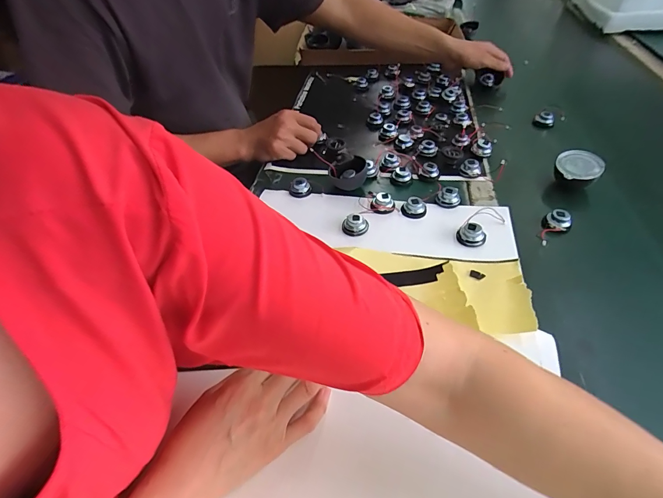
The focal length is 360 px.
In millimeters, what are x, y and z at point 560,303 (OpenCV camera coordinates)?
(310, 74, 482)

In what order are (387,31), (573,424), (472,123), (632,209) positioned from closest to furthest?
(573,424), (632,209), (472,123), (387,31)

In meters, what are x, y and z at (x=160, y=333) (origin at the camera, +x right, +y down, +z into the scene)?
(-0.101, 0.050, 0.210)

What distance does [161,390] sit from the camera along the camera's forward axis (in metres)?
0.235

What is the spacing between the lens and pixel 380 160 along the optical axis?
0.610 metres

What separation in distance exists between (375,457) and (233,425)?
0.402ft

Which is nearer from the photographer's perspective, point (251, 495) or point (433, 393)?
point (433, 393)

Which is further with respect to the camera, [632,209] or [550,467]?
[632,209]

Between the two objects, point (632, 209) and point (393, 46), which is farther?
point (393, 46)

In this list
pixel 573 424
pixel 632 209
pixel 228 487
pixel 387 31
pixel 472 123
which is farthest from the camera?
pixel 387 31

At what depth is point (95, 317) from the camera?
7.04 inches

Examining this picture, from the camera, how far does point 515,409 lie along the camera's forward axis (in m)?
0.214

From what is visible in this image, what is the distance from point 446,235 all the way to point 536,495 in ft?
0.980

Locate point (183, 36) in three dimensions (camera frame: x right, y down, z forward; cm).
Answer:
(-25.1, -36.1, 60.7)

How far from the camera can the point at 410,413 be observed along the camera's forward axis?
0.246 meters

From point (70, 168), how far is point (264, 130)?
0.484 m

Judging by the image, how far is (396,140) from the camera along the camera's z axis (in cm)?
65.2

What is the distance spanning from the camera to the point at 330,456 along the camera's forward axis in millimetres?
308

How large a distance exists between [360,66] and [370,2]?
0.156 metres

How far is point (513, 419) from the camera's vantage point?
21.5cm

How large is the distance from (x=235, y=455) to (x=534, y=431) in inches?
8.39

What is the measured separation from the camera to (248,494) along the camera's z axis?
294 mm

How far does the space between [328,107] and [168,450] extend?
0.790 metres
